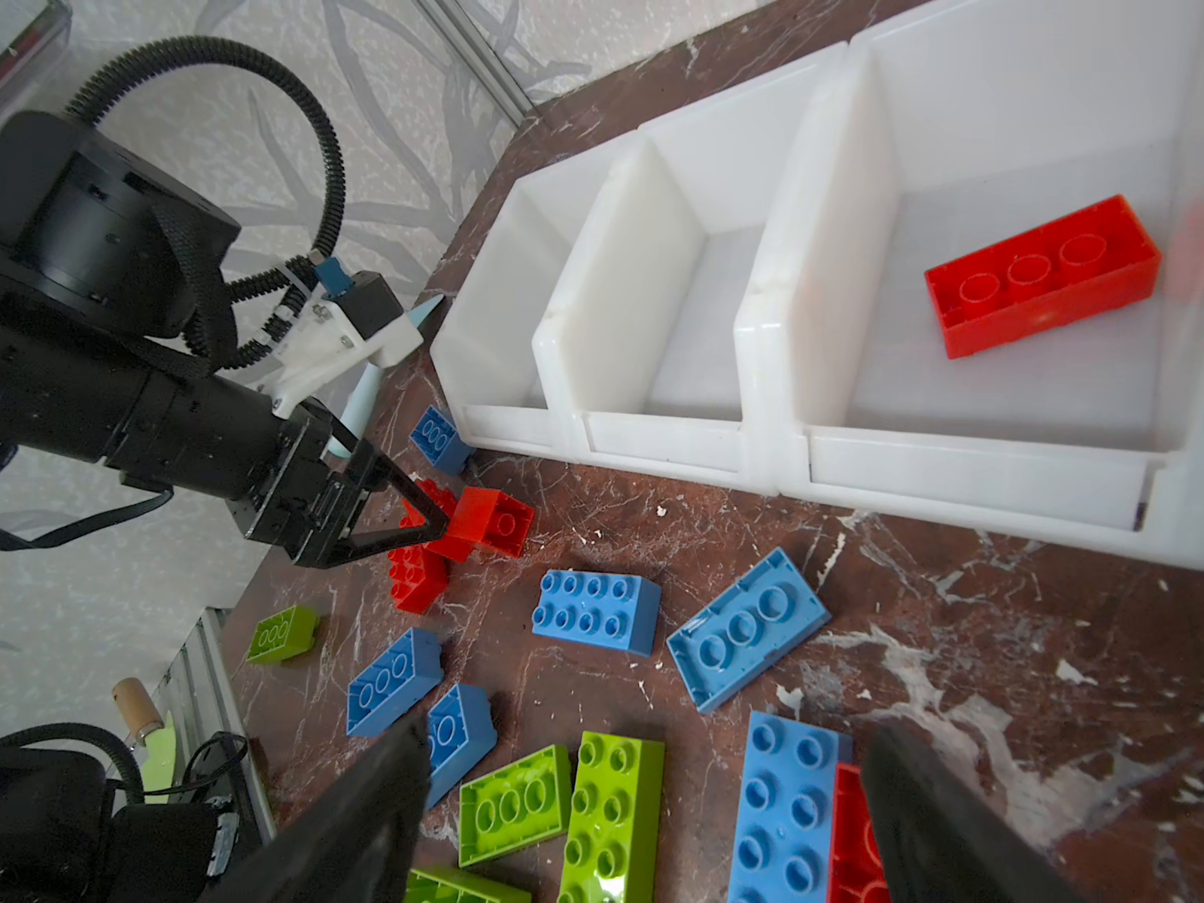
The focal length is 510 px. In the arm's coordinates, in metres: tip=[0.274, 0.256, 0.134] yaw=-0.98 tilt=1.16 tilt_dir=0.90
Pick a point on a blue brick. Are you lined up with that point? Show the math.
Blue brick: pixel (765, 612)
Going straight down, the gripper lands at: (816, 776)
Offset right in the image ≈ -0.014 m
Offset up in the image ≈ 0.055 m
Image right, in the arm's axes = (cos(yaw), sin(yaw)) = (cos(-0.98), sin(-0.98)) = (0.557, -0.830)
Image up, in the arm's axes = (-sin(yaw), cos(yaw)) = (0.830, 0.557)
Move = offset right * image right + offset up * image up = -0.014 * (0.557, -0.830) + 0.055 * (0.830, 0.557) = (0.038, 0.042) m
Goal = tip + move = (0.274, 0.256) + (0.038, 0.042) = (0.312, 0.298) m
Distance to move = sqrt(0.038^2 + 0.042^2) = 0.057 m
Lined up (within 0.02 m)? 0.057 >= 0.02, so no
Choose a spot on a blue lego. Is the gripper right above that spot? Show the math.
Blue lego: pixel (399, 679)
Going straight down, the gripper lands at: (816, 776)
Offset right in the image ≈ -0.243 m
Offset up in the image ≈ 0.057 m
Image right, in the arm's axes = (cos(yaw), sin(yaw)) = (cos(-0.98), sin(-0.98)) = (0.557, -0.830)
Image up, in the arm's axes = (-sin(yaw), cos(yaw)) = (0.830, 0.557)
Move = offset right * image right + offset up * image up = -0.243 * (0.557, -0.830) + 0.057 * (0.830, 0.557) = (-0.088, 0.233) m
Goal = tip + move = (0.274, 0.256) + (-0.088, 0.233) = (0.186, 0.489) m
Distance to move = sqrt((-0.088)^2 + 0.233^2) = 0.249 m
Lined up (within 0.02 m)? 0.249 >= 0.02, so no
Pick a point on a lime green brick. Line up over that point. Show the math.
Lime green brick: pixel (515, 804)
Going straight down, the gripper lands at: (816, 776)
Offset right in the image ≈ -0.149 m
Offset up in the image ≈ -0.005 m
Image right, in the arm's axes = (cos(yaw), sin(yaw)) = (cos(-0.98), sin(-0.98)) = (0.557, -0.830)
Image up, in the arm's axes = (-sin(yaw), cos(yaw)) = (0.830, 0.557)
Move = offset right * image right + offset up * image up = -0.149 * (0.557, -0.830) + (-0.005) * (0.830, 0.557) = (-0.087, 0.121) m
Goal = tip + move = (0.274, 0.256) + (-0.087, 0.121) = (0.187, 0.377) m
Distance to move = sqrt((-0.087)^2 + 0.121^2) = 0.149 m
Already lined up (within 0.02 m)? 0.149 >= 0.02, so no
